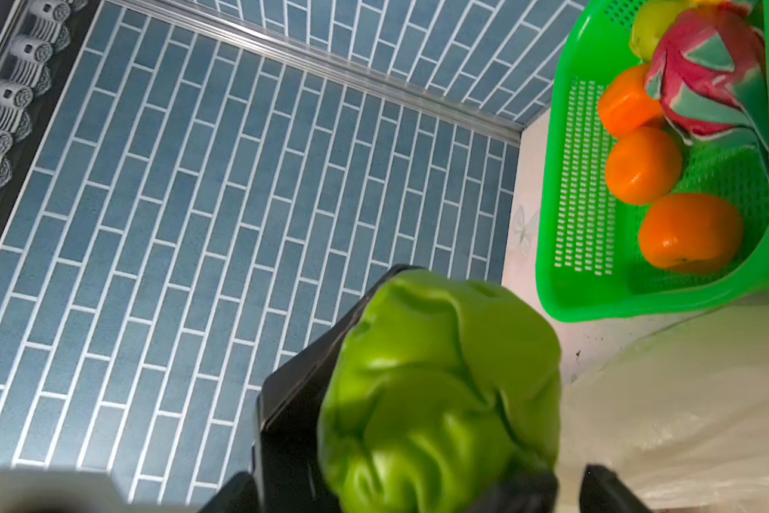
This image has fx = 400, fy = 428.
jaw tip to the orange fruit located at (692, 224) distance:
34 centimeters
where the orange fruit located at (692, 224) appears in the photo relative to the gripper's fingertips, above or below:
above
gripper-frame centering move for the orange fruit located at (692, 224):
23 centimeters right / 4 centimeters down
